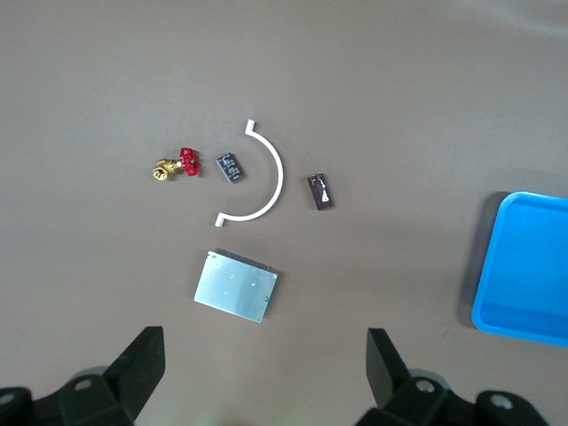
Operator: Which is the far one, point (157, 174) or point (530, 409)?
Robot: point (157, 174)
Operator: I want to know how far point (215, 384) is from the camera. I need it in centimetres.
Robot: 68.3 cm
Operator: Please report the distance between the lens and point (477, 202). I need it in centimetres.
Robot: 62.5 cm
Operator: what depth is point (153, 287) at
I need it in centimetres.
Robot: 66.0 cm
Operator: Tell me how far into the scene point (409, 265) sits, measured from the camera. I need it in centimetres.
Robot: 64.3 cm
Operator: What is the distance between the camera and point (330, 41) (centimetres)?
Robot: 59.4 cm
